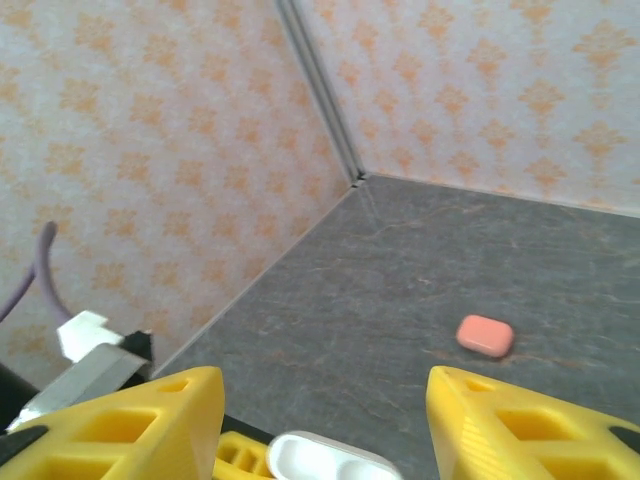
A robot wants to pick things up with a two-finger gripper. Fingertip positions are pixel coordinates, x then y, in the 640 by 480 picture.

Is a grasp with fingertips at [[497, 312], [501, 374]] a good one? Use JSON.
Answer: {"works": true}

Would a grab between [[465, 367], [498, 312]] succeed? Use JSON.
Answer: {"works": true}

